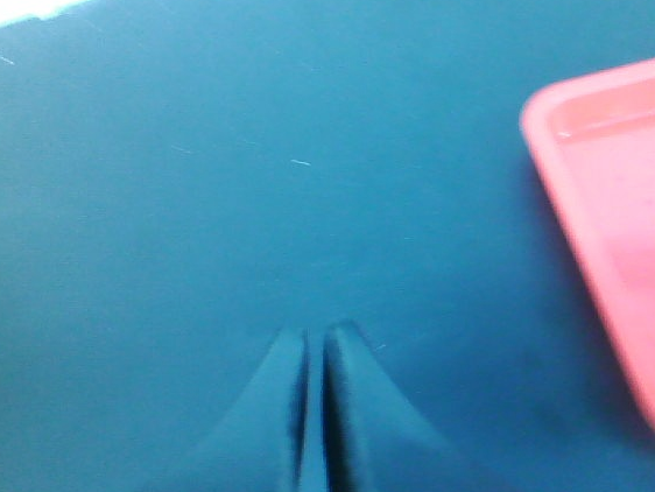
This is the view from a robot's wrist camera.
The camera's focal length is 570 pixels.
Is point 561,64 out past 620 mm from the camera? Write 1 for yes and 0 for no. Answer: 0
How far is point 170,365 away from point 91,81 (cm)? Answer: Around 36.4 cm.
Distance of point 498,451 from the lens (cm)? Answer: About 33.6 cm.
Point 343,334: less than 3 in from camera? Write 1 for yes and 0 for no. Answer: 0
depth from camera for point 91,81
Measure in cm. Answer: It's roughly 62.0 cm from the lens.
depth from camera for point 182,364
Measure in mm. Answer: Somewhere near 414 mm.
